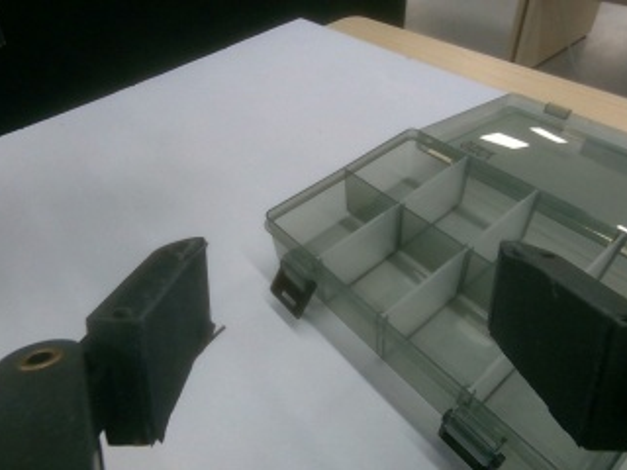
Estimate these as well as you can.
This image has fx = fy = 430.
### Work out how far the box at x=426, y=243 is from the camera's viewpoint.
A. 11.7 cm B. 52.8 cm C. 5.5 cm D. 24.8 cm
D

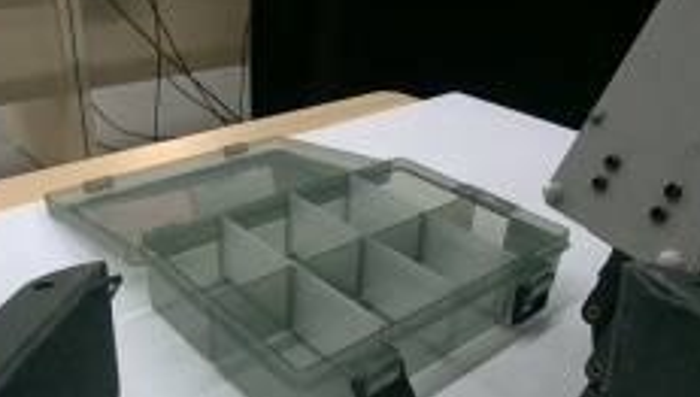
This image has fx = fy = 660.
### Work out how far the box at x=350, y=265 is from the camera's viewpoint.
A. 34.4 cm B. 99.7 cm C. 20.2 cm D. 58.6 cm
A

